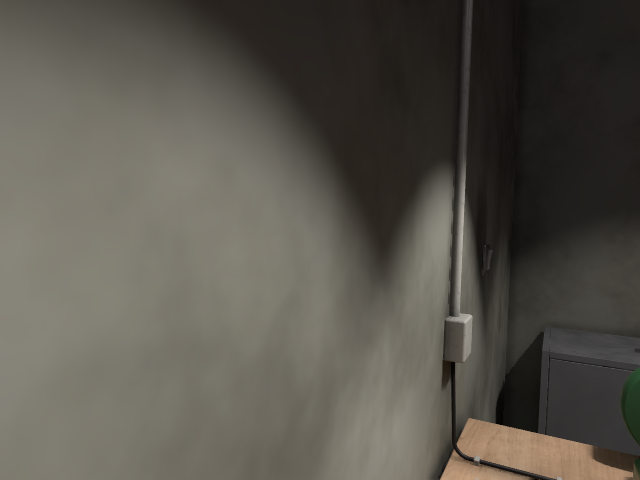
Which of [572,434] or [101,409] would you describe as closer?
[101,409]

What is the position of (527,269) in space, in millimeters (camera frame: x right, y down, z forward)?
(954, 136, 2043)

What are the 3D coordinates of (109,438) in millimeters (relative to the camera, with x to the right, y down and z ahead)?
(-98, 92, 206)

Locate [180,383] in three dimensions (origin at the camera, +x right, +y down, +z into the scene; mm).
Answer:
(-77, 79, 244)

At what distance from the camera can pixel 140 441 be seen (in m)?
0.222

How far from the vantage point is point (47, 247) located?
6.96 inches

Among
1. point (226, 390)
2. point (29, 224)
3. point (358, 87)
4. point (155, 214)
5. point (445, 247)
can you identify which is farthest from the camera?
point (445, 247)

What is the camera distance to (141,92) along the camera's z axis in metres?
0.213

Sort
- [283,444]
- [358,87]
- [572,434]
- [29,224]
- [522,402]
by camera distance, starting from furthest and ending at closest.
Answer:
[522,402] → [572,434] → [358,87] → [283,444] → [29,224]

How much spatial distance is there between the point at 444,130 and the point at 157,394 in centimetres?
67.7

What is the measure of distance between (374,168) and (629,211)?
184.4cm

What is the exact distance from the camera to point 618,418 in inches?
59.04

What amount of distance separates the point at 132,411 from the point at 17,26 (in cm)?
17.2

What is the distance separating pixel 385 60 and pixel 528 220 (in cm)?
177.4

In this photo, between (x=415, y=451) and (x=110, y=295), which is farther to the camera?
(x=415, y=451)

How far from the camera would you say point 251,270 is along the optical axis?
0.975 feet

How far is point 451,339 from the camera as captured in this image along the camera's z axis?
2.736ft

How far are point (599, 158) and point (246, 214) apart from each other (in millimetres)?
2065

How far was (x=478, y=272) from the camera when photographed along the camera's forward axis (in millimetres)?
1200

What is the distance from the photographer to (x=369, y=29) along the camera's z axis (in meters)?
0.457

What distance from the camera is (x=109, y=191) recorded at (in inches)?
7.88

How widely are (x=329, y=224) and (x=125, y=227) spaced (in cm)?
21.3

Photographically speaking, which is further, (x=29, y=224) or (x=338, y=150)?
(x=338, y=150)
